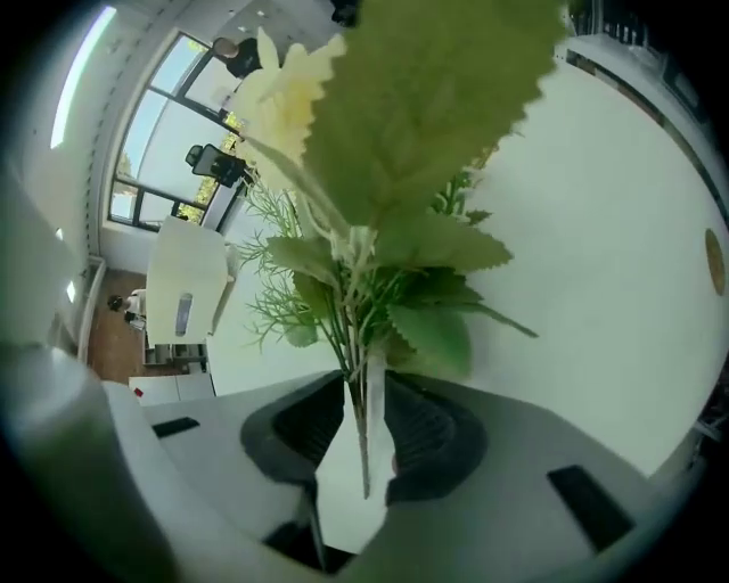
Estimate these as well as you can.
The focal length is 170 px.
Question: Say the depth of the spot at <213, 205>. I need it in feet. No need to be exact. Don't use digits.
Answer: Eight feet.

